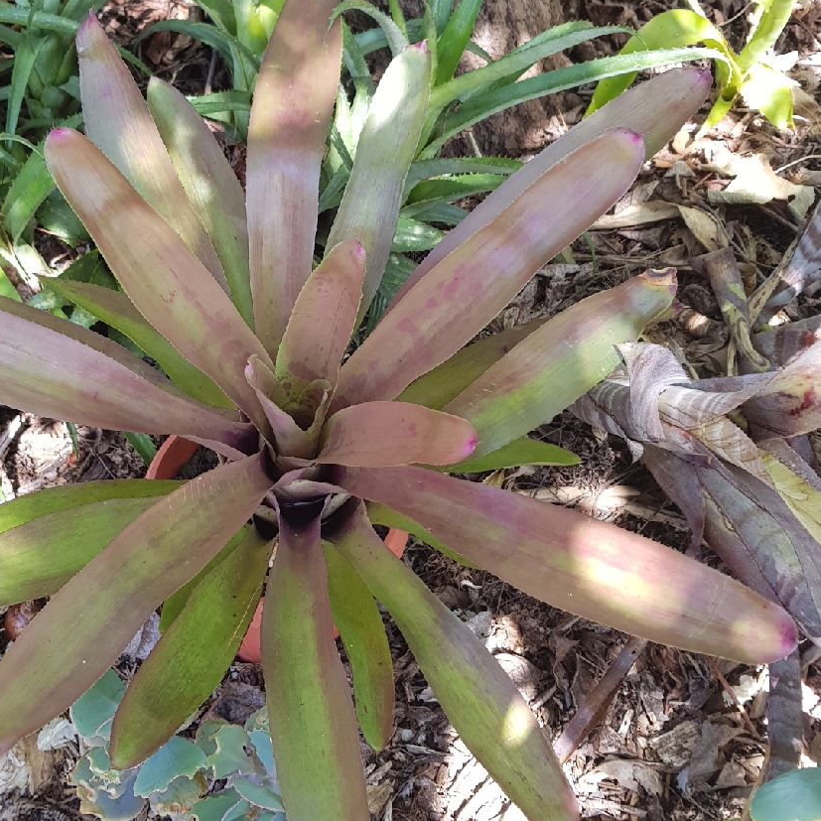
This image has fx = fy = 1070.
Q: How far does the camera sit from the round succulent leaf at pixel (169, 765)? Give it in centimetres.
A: ~74.4 centimetres
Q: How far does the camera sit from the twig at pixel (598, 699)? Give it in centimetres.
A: ~81.1 centimetres
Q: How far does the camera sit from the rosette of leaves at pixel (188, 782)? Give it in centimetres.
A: ~79.5 centimetres
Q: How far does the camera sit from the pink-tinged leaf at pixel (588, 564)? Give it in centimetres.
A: ~55.1 centimetres
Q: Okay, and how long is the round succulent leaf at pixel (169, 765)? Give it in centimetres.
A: ~5.3 centimetres
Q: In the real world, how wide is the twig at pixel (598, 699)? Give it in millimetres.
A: ~17 millimetres
